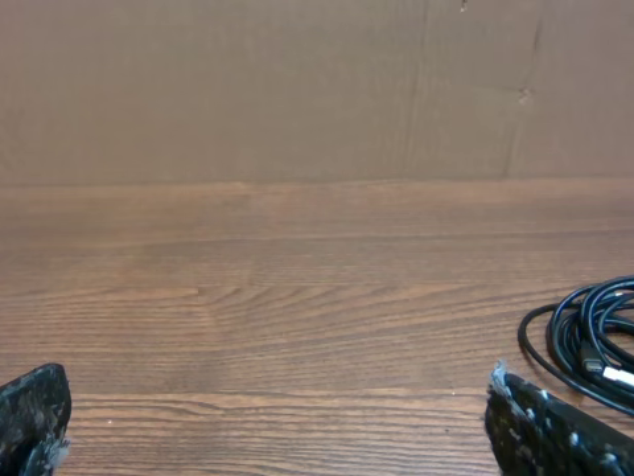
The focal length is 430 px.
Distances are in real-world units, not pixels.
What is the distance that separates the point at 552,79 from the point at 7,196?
0.756 metres

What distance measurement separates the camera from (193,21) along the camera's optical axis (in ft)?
1.679

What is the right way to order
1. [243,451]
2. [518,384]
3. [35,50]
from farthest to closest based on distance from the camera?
1. [35,50]
2. [243,451]
3. [518,384]

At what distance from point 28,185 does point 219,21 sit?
37.0 cm

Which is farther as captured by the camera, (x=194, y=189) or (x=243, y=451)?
(x=194, y=189)

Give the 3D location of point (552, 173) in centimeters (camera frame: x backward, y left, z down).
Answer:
(-64.6, -34.0, -9.3)

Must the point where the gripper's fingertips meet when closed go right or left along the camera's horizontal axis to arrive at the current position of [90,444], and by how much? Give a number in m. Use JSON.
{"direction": "left", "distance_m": 0.133}

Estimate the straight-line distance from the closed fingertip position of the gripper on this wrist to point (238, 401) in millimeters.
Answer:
214

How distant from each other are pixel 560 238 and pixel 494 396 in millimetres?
455

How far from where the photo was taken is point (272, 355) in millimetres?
328

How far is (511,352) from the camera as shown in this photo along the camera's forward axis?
33.7 cm

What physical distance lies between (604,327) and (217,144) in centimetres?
47.9

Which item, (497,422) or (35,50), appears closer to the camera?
(497,422)

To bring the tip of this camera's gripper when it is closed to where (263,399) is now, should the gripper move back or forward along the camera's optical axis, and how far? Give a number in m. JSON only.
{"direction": "forward", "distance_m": 0.196}

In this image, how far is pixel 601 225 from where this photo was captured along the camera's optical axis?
1.686 feet

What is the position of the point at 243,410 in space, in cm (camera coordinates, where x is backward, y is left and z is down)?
(-28.3, 4.9, 11.5)

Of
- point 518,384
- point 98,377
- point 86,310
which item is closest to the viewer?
point 518,384

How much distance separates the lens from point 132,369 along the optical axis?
1.016ft

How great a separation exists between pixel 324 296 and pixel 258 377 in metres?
0.107

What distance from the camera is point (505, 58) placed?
22.08 inches

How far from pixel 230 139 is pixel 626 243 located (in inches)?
19.04

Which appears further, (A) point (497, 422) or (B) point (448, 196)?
(B) point (448, 196)

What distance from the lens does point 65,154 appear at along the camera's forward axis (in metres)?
0.582

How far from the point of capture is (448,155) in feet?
2.036

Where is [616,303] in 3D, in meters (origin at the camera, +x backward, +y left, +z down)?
(-0.347, -0.230, 0.051)

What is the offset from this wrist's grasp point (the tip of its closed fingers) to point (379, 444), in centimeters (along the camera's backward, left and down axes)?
(-17.2, -4.7, 9.3)

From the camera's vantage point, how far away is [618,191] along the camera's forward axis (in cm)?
59.8
